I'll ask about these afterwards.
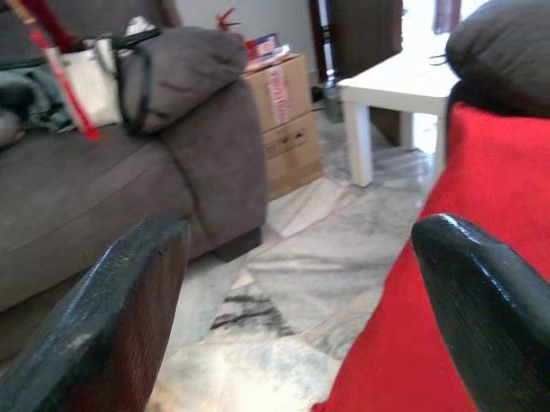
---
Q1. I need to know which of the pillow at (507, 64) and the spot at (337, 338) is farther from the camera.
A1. the spot at (337, 338)

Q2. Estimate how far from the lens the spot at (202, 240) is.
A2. around 0.884 meters

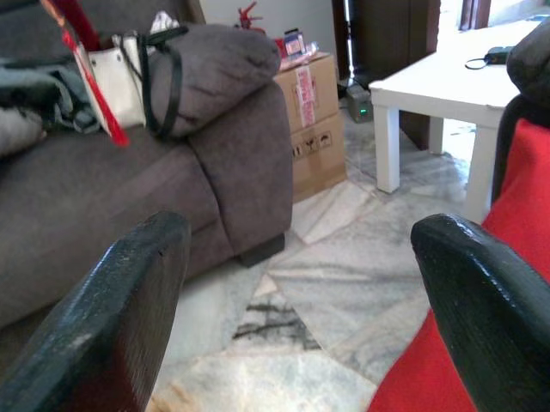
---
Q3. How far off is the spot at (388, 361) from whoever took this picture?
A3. around 0.681 meters

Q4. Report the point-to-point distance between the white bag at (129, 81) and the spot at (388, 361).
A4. around 0.785 meters

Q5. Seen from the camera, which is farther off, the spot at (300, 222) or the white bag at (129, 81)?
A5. the spot at (300, 222)

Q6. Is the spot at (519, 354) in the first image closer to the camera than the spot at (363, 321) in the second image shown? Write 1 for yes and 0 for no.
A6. 1

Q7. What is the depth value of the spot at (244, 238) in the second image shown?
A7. around 0.867 meters

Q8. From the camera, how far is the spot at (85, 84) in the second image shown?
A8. around 0.718 meters

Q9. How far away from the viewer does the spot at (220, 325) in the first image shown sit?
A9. around 0.817 meters

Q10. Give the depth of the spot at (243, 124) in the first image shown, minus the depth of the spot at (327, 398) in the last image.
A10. 0.157 meters

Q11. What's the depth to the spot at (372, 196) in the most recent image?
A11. around 1.077 meters

